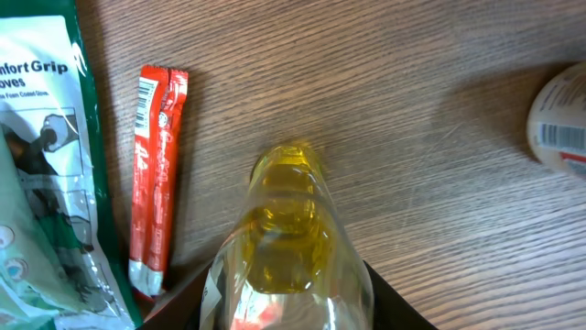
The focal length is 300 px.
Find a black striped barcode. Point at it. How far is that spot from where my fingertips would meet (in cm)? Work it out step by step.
Where the fingertips would meet: at (289, 273), depth ≈ 9.5 cm
Black striped barcode: at (147, 85), depth ≈ 16.9 cm
Ahead = object depth − fingertip depth = 16.9 − 9.5 = 7.4 cm
Right of the fingertips ≈ -8.1 cm
Down from the fingertips ≈ -8.0 cm
Total distance = √(ahead² + right² + down²) = √(7.4² + (-8.1)² + (-8.0)²) = 13.6 cm
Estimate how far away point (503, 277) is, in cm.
20.7
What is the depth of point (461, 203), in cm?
19.4
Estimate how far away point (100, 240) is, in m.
0.18
